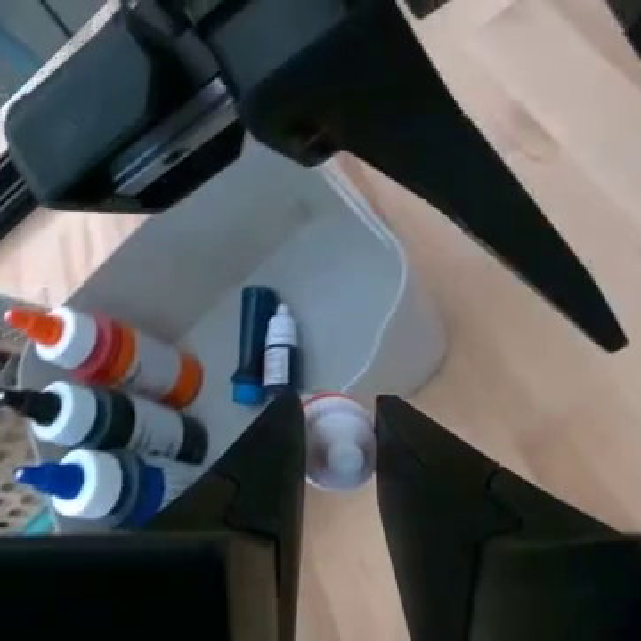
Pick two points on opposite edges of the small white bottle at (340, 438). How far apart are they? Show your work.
Physical size ≈ 1.7 cm
Edges: (339, 394), (342, 490)
Size in the image = √((342 - 339)² + (490 - 394)²) = 96 px
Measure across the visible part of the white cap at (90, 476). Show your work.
Physical size ≈ 2.7 cm
Edges: (84, 517), (94, 450)
Size in the image = √((94 - 84)² + (517 - 450)²) = 68 px
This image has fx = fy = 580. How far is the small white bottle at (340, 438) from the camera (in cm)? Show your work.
Depth = focal length × physical size / size in the image = 580 × 1.7 / 96 = 10.3 cm
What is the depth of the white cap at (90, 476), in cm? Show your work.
Depth = focal length × physical size / size in the image = 580 × 2.7 / 68 = 23.0 cm
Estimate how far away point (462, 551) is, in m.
0.063
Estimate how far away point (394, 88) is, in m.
0.096
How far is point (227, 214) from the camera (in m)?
0.298
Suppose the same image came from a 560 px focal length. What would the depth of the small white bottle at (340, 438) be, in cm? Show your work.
Depth = focal length × physical size / size in the image = 560 × 1.7 / 96 = 9.9 cm
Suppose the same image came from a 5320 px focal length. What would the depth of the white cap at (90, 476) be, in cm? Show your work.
Depth = focal length × physical size / size in the image = 5320 × 2.7 / 68 = 211.2 cm
